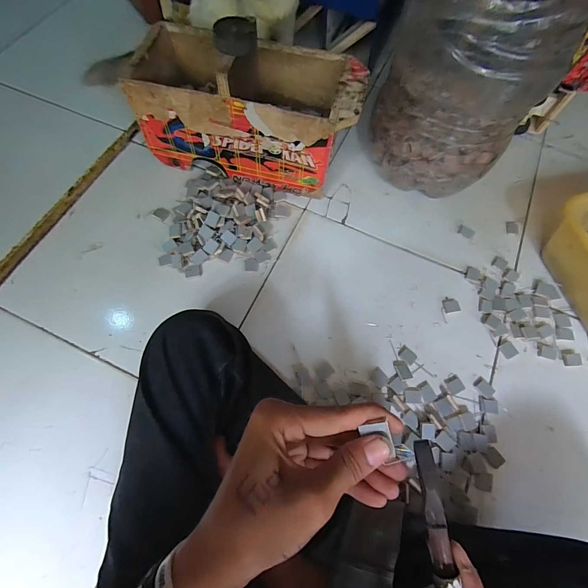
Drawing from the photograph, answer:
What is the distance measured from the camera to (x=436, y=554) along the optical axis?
0.21 m

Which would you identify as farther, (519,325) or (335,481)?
(519,325)

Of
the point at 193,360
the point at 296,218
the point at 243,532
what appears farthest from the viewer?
the point at 296,218

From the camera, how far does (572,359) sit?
1.793 ft

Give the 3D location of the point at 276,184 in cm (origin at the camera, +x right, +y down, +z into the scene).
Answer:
(-3.4, -20.8, 64.7)

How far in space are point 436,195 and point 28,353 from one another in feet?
2.43

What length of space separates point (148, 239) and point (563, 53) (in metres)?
0.64

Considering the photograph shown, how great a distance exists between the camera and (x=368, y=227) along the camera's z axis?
63.9 cm

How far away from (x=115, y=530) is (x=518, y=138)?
960 millimetres

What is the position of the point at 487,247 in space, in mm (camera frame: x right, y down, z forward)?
(357, -86, 628)

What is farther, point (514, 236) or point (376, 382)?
point (514, 236)

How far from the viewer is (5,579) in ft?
1.37

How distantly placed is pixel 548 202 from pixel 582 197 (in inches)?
5.83

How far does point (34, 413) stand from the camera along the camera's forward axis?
49.5 cm

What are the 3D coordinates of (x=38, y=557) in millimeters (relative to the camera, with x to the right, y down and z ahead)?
(-321, 331, 425)

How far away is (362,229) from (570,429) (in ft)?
1.48

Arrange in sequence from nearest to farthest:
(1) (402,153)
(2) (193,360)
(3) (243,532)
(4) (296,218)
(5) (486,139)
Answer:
1. (3) (243,532)
2. (2) (193,360)
3. (5) (486,139)
4. (1) (402,153)
5. (4) (296,218)

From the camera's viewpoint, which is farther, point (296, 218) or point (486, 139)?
point (296, 218)

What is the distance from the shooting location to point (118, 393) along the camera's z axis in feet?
1.67

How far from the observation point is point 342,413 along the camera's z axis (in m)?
0.22

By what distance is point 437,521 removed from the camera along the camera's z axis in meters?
0.21

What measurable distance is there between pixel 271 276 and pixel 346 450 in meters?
0.40

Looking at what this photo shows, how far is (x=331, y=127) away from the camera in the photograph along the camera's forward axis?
0.51 meters
